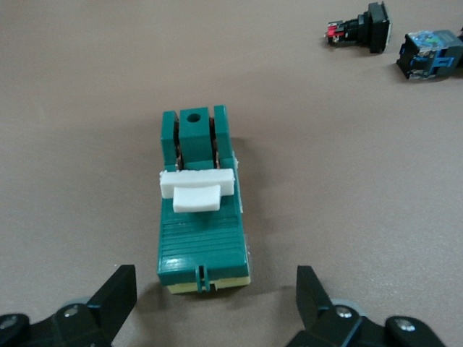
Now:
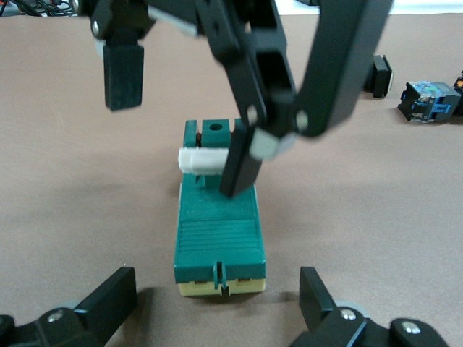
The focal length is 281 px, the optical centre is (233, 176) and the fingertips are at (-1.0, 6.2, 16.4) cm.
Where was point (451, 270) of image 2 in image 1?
[450, 256]
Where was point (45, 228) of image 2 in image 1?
[39, 234]
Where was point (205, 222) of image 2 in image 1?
[187, 224]
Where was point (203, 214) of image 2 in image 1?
[184, 215]
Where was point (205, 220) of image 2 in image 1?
[187, 222]
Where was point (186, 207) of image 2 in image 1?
[167, 209]
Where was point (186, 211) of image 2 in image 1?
[167, 213]
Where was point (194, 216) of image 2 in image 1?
[175, 218]
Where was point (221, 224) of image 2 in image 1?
[202, 225]
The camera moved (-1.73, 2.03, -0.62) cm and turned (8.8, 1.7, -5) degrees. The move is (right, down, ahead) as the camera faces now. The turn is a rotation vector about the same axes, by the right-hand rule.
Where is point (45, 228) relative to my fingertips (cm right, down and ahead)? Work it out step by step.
In image 1: (39, 234)
Lens distortion: small
Without the rotation = (39, 234) rotated by (-8.8, -1.7, 5) degrees = (12, 264)
Shift in y = 264 - 228 = 36 px
Pixels from centre = 264 - 176 = 88 px
Depth = (focal length · move down - pixels from centre · move ahead) / shift = (281 · 2.03 - 88 · (-0.62)) / 36 = (570.43 - (-54.56)) / 36 = 624.99 / 36 = 17.4 cm
Right of the camera ≈ -11.8 cm
Down from the camera ≈ 3.3 cm
Offset = (right, down, depth) - fingertips = (-11.8, 3.3, 17.4) - (-1.0, 6.2, 16.4) = (-10.8, -2.9, 1.0) cm
Between the fingers? no
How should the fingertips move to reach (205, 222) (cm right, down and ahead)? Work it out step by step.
In image 1: (187, 224)
Lens distortion: small
Without the rotation = (187, 224) rotated by (-8.8, -1.7, 5) degrees = (170, 266)
Shift in y = 266 - 222 = 44 px
Pixels from centre = 266 - 176 = 90 px
Depth = (focal length · move down - pixels from centre · move ahead) / shift = (281 · 2.03 - 90 · (-0.62)) / 44 = (570.43 - (-55.8)) / 44 = 626.23 / 44 = 14.2 cm
Right of the camera = (x - centre x) · depth / focal length = (205 - 233) · 14.2 / 281 = -1.4 cm
Down from the camera = (y - centre y) · depth / focal length = (222 - 176) · 14.2 / 281 = 2.3 cm
Offset = (right, down, depth) - fingertips = (-1.4, 2.3, 14.2) - (-1.0, 6.2, 16.4) = (-0.4, -3.9, -2.2) cm
Between the fingers? no
